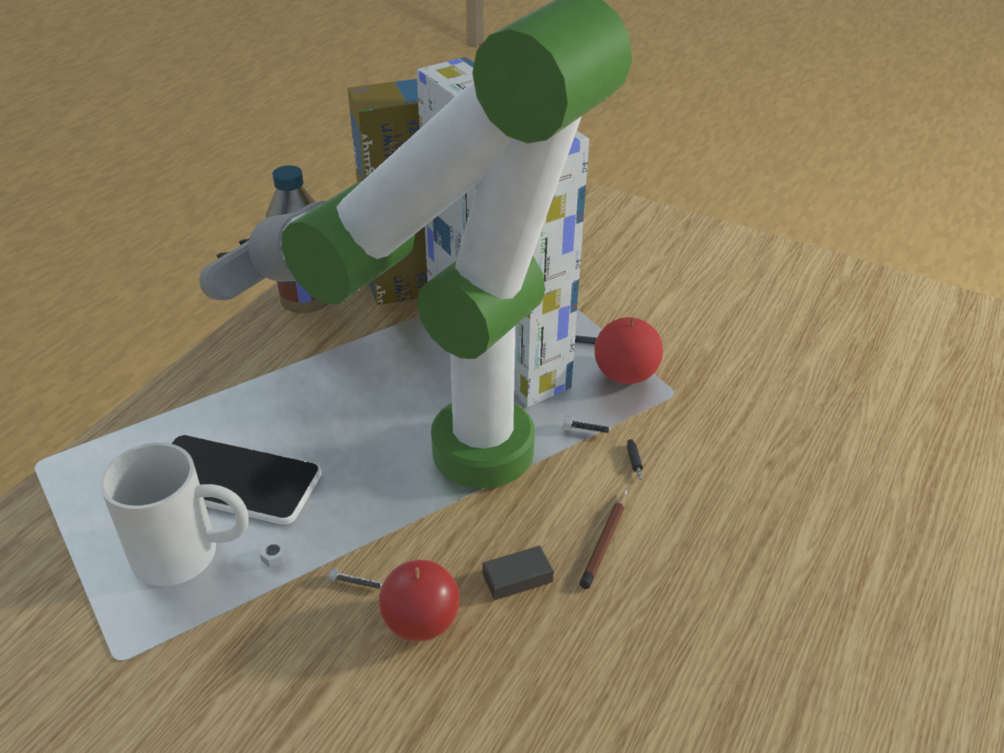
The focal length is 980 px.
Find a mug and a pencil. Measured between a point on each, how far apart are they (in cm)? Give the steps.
Mug: at (170, 524), depth ≈ 76.2 cm
Pencil: at (602, 543), depth ≈ 83.2 cm
Gap in the image plane ≈ 34.5 cm
Depth gap = 83.2 - 76.2 = 7.0 cm
Straight-line distance = √(gap in the image plane² + depth gap²) = √(34.5² + 7.0²) = 35.2 cm
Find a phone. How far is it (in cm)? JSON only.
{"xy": [253, 478], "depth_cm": 88.5}
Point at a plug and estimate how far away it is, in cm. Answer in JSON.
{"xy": [634, 458], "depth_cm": 90.8}
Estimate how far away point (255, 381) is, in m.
0.997
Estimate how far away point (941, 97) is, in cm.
333.4
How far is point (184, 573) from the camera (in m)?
0.802
